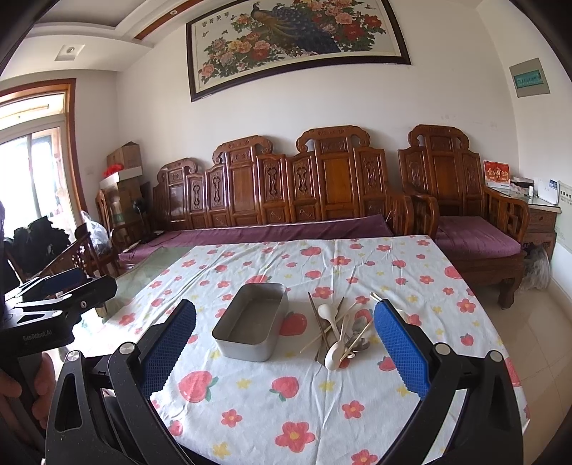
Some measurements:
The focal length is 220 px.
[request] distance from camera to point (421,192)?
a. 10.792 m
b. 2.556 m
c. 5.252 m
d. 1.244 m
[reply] d. 1.244 m
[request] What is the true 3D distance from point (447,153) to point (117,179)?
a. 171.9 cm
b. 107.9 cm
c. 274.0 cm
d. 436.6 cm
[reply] c. 274.0 cm
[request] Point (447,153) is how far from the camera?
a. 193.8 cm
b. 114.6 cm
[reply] b. 114.6 cm
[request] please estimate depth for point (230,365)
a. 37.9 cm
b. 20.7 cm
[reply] a. 37.9 cm
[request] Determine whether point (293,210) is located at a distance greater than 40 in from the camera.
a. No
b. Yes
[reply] b. Yes
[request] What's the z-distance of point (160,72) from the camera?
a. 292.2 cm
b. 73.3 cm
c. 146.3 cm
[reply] c. 146.3 cm
